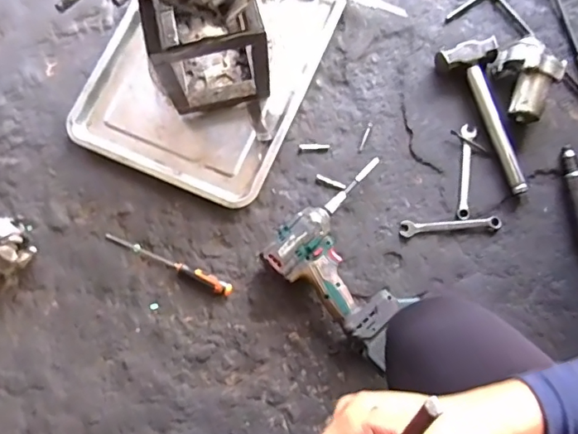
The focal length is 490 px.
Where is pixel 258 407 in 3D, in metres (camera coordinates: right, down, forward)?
(-0.045, 0.284, 0.730)

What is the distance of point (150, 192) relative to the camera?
0.81 meters

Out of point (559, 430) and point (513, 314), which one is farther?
point (513, 314)

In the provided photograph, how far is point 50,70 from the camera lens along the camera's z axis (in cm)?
86.2

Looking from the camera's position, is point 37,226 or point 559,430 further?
point 37,226

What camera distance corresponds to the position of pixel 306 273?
28.60 inches

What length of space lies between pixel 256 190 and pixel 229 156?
3.01 inches

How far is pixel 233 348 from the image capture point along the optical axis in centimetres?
75.0

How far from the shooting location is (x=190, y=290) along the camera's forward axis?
0.78 m

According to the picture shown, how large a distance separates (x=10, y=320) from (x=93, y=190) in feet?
0.79

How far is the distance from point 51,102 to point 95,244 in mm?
263

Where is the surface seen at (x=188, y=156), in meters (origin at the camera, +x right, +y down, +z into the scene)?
(-0.169, -0.101, 0.820)

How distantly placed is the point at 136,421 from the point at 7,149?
0.50m

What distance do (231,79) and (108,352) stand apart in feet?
1.61

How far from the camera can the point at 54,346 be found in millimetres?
756

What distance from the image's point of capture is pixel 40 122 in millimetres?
834

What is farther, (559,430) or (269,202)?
(269,202)

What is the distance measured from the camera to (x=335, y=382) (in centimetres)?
73.7

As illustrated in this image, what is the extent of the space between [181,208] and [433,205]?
411mm

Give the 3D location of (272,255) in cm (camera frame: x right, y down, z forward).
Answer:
(-2.4, 5.6, 71.7)

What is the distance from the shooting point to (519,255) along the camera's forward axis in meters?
0.76

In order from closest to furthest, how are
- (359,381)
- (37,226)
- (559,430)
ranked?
(559,430) → (359,381) → (37,226)

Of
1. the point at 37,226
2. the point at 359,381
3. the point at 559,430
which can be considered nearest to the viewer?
the point at 559,430
